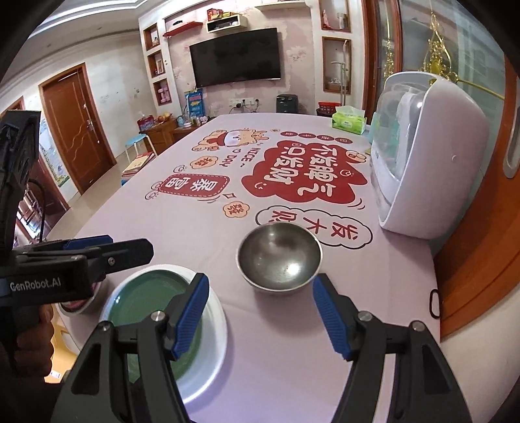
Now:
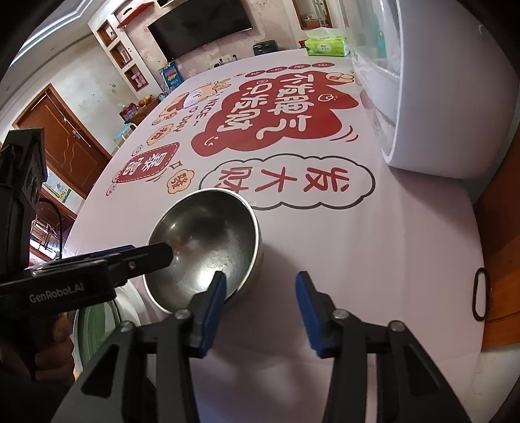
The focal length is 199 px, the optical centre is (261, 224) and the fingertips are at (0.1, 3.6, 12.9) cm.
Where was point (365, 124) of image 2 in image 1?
[370, 198]
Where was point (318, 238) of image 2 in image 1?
[339, 264]
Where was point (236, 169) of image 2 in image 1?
[284, 213]
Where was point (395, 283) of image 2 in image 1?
[382, 293]
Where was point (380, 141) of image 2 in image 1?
[379, 211]
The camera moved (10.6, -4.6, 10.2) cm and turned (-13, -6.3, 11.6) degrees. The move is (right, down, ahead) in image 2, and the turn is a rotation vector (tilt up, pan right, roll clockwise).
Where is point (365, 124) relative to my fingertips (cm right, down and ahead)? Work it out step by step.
Match in image 1: (370, 198)
Lens distortion: large, but it has little effect on this depth
Without the rotation = (370, 198) rotated by (13, 6.3, -11.6) degrees = (396, 118)
Parallax in x = 396 - 365 = 31 px
Pixels from centre = 396 - 261 = 135 px
Depth = (focal length * move right - pixels from centre * move ahead) / parallax = (199 * 10.6 - 135 * 10.2) / 31 = (2109.4 - 1377) / 31 = 732.4 / 31 = 23.6 cm
Right of the camera ≈ 15.4 cm
Down from the camera ≈ -14.8 cm
From the fingertips = (right, down, depth) - fingertips = (15.4, -14.8, 23.6) - (0.1, 3.6, 12.9) = (15.3, -18.4, 10.7) cm
If I closed now, would that point be between the fingertips? no
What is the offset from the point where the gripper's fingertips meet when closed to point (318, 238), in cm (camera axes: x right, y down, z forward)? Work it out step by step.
Match in image 1: (339, 264)
Lens distortion: too large to triangulate
Depth by eye ≈ 17.9 cm
Right of the camera ≈ 5.3 cm
Down from the camera ≈ 1.3 cm
From the fingertips = (right, down, depth) - fingertips = (5.3, 1.3, 17.9) - (0.1, 3.6, 12.9) = (5.2, -2.3, 5.0) cm
If I closed now, would that point be between the fingertips? no
